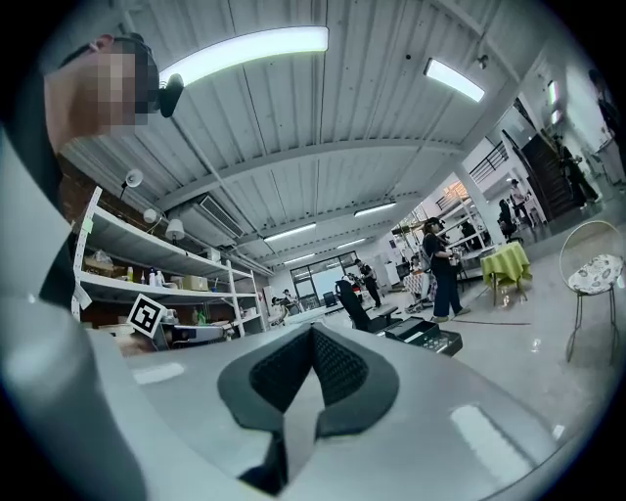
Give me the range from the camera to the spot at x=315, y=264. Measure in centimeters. ~544.4 cm
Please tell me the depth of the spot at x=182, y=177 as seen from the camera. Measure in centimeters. ~144.2 cm
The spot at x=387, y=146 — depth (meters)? ~1.768 m
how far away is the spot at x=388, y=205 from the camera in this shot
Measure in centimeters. ~335.5 cm
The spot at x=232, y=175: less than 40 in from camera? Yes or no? no
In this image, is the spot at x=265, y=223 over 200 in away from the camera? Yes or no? no
